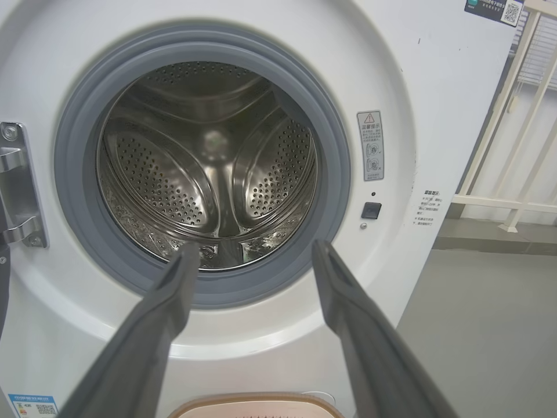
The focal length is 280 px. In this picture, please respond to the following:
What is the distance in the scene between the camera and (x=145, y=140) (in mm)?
646

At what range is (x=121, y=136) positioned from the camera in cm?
63.6

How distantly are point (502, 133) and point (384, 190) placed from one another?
5.091 feet

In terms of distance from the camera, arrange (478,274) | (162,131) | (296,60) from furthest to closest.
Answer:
1. (478,274)
2. (162,131)
3. (296,60)

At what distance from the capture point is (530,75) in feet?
4.50

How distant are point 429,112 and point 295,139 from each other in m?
0.39

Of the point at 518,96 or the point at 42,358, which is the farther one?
the point at 518,96

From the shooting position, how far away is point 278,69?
0.961ft

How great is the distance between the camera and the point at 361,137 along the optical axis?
0.34 m

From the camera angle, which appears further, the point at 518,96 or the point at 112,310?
the point at 518,96

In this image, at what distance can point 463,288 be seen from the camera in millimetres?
1170

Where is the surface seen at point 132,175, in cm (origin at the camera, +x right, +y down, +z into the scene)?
(-36.0, -8.3, 67.6)

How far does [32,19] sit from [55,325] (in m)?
0.35

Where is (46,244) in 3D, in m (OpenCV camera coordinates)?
(-0.279, 0.043, 0.312)

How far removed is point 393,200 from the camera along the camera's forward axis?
379mm

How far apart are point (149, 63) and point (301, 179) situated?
49.1cm

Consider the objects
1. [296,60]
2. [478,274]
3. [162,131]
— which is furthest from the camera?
[478,274]

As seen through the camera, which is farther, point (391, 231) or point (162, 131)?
point (162, 131)

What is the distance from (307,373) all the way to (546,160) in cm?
179.0

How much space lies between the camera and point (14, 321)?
1.064 feet

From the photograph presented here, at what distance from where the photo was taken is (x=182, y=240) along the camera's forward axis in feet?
2.33

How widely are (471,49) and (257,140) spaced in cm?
44.6

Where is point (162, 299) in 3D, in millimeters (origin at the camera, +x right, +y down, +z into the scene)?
(-33, 26, 77)
